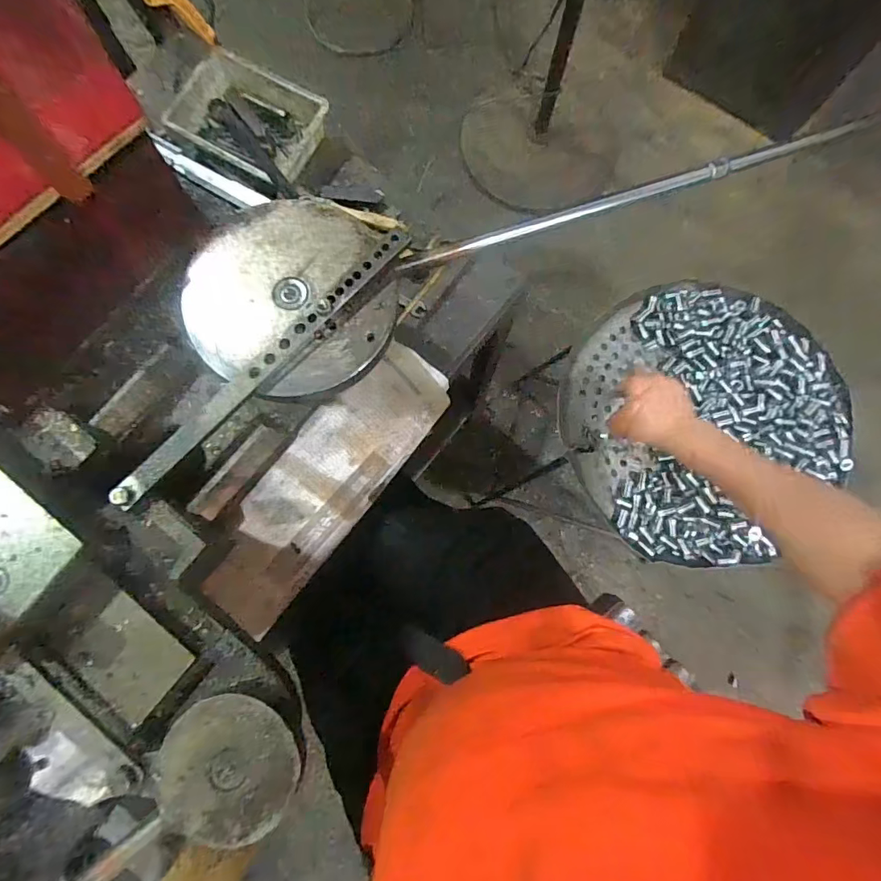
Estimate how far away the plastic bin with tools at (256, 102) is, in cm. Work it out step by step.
Edges: (184, 81), (315, 152)
True size ≈ 18.6 cm
Size in the image = √((315 − 184)² + (152 − 81)²) = 149 px
Focal length ≈ 480 px
Depth = focal length × true size ÷ size in the image = 480 × 18.6 ÷ 149 = 59.9 cm
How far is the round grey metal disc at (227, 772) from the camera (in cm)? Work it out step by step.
Edges: (227, 693), (227, 850)
True size ≈ 11.1 cm
Size in the image = 850 − 693 = 157 px
Depth = focal length × true size ÷ size in the image = 480 × 11.1 ÷ 157 = 33.9 cm
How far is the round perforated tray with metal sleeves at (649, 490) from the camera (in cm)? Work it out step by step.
Edges: (558, 423), (853, 423)
True size ≈ 40.2 cm
Size in the image = 853 − 558 = 295 px
Depth = focal length × true size ÷ size in the image = 480 × 40.2 ÷ 295 = 65.4 cm
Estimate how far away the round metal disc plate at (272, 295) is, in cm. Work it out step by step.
Edges: (180, 298), (399, 298)
True size ≈ 19.9 cm
Size in the image = 399 − 180 = 219 px
Depth = focal length × true size ÷ size in the image = 480 × 19.9 ÷ 219 = 43.6 cm
